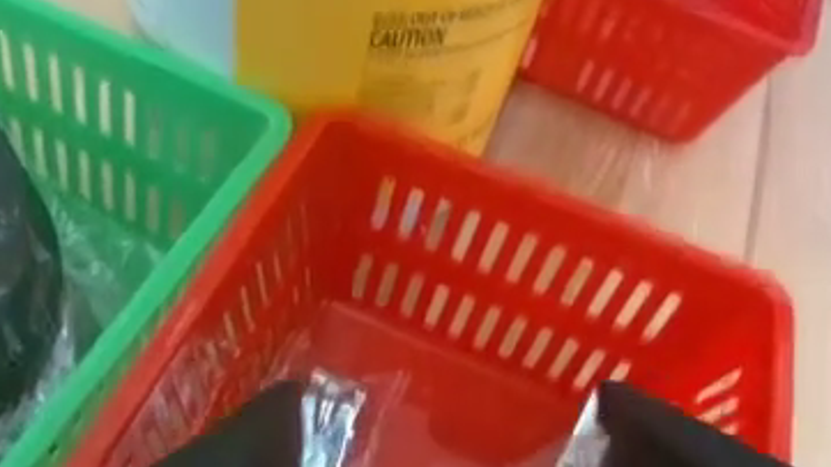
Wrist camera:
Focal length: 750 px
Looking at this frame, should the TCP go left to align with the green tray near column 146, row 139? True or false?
True

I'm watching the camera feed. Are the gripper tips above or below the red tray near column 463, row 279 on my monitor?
Below

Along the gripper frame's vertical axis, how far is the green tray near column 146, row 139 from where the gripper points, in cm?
Up: 2.6 cm

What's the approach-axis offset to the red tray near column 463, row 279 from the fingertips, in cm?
8.2 cm

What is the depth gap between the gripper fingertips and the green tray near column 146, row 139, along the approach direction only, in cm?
9.1 cm

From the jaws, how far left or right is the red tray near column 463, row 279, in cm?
Right: 0.7 cm

